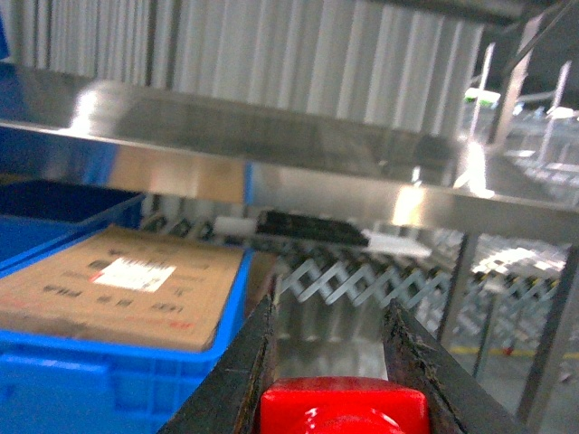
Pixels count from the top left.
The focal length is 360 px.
- What depth does the camera see the red block at (343, 410) at?
- 6.7 centimetres
- distance camera point (143, 358)
- 36.5 centimetres
- Is point (175, 400) nearer than 90 centimetres to the camera or not? Answer yes or no.
- yes
- Which is farther out, point (118, 325) or point (388, 282)?
- point (388, 282)
- What's the depth of point (184, 307) in this frame?
- 48.9 centimetres
- please estimate depth for point (66, 388)
- 35.4 centimetres
- How far away from the viewer does point (23, 394) sit?
- 37.1 centimetres
